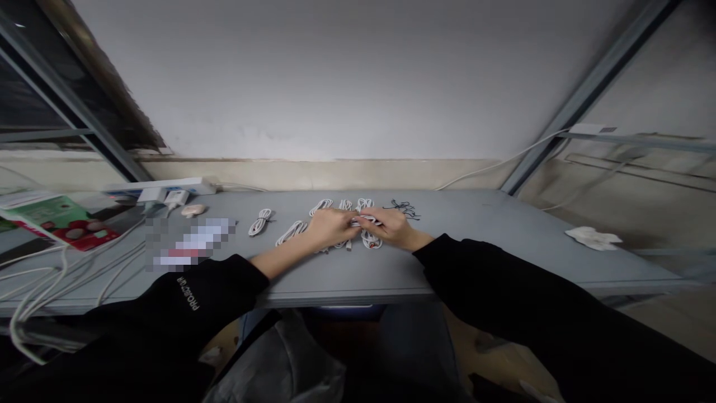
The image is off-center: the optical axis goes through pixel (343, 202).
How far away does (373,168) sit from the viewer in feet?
1.785

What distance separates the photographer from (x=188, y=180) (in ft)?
1.572

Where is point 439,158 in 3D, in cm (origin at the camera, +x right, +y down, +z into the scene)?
(29.3, -17.9, 54.0)

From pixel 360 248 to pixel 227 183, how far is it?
1.597ft

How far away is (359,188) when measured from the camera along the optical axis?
1.920ft

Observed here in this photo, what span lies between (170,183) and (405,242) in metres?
0.610

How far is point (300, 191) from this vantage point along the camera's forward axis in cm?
58.1

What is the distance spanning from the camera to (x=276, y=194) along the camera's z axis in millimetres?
554

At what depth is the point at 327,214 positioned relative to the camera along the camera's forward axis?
282 mm

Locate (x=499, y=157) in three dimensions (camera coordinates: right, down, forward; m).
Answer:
(0.471, -0.181, 0.534)

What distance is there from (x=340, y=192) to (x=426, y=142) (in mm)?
320

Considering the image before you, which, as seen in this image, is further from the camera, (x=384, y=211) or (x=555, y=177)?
(x=555, y=177)

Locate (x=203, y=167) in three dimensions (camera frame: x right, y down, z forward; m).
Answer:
(-0.407, -0.133, 0.511)

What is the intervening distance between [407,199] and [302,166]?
33.7cm

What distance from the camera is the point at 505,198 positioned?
56.1 cm

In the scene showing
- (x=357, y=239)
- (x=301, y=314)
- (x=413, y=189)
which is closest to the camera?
(x=357, y=239)

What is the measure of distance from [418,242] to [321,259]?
168 mm

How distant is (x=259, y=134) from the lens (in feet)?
1.538

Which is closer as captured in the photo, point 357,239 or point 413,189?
point 357,239

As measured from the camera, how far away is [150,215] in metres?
0.430

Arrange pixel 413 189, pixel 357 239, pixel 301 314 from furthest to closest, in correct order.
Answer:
1. pixel 413 189
2. pixel 301 314
3. pixel 357 239

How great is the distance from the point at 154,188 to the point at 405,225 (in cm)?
61.6

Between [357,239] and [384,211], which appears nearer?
[384,211]
